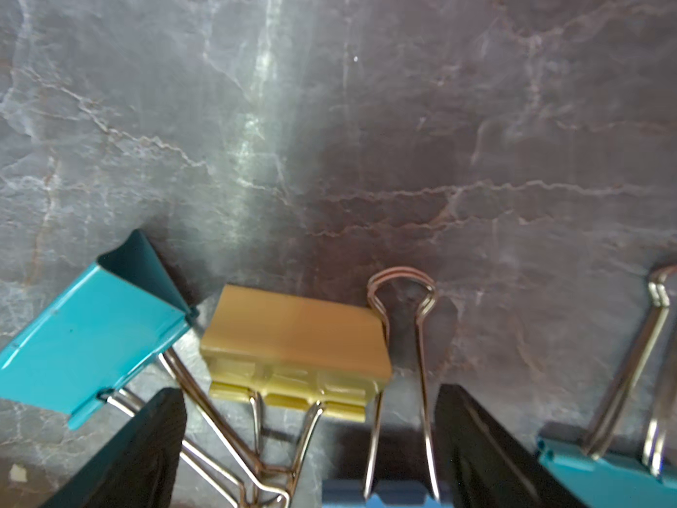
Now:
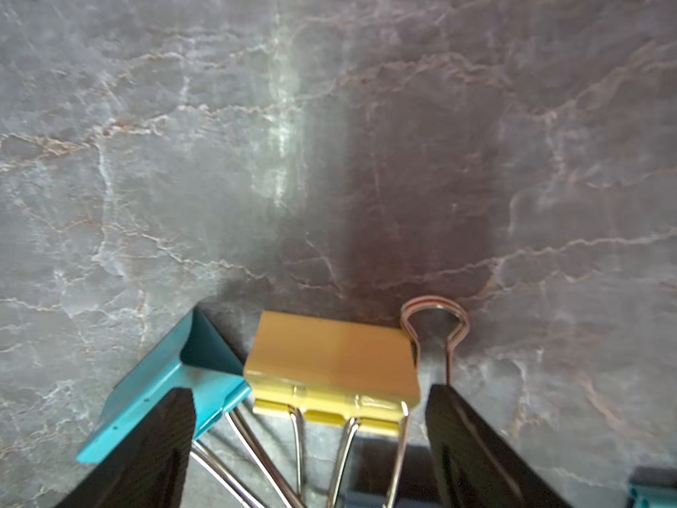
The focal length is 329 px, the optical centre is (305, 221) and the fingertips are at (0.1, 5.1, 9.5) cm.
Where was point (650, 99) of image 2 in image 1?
[632, 44]
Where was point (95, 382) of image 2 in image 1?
out of view
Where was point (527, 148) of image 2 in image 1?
[506, 71]
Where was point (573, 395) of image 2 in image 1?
[503, 342]
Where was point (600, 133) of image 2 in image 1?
[579, 70]
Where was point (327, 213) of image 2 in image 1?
[284, 104]
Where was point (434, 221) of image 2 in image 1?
[398, 134]
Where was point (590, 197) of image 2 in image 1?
[557, 137]
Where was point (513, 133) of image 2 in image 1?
[495, 52]
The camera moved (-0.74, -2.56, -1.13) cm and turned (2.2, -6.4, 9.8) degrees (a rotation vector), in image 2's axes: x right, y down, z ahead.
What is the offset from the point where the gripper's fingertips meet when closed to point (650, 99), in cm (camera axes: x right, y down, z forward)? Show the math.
In image 1: (632, 44)
Lens distortion: small
With the camera's turn undone = (632, 44) rotated by (-2.2, 6.4, -9.8) degrees = (665, -22)
Parallax in y = -22 - 99 = -121 px
Pixels from centre = -22 - 221 = -243 px
Depth = (focal length * move down - pixels from centre * move ahead) / parallax = (329 * (-2.56) - (-243) * (-1.13)) / (-121) = (-842.24 - 274.59) / (-121) = -1116.83 / (-121) = 9.2 cm
Right of the camera ~ 9.7 cm
Down from the camera ~ -3.2 cm
From the fingertips = (right, down, depth) - fingertips = (9.7, -3.2, 9.2) - (0.1, 5.1, 9.5) = (9.6, -8.3, -0.3) cm
Between the fingers? no
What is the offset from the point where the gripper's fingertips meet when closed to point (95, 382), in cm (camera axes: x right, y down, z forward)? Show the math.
In image 1: out of view, so can't triangulate
Depth by eye ~ 13.0 cm
Right of the camera ~ -8.3 cm
Down from the camera ~ 5.9 cm
From the fingertips = (right, down, depth) - fingertips = (-8.3, 5.9, 13.0) - (0.1, 5.1, 9.5) = (-8.4, 0.8, 3.5) cm
Between the fingers? no
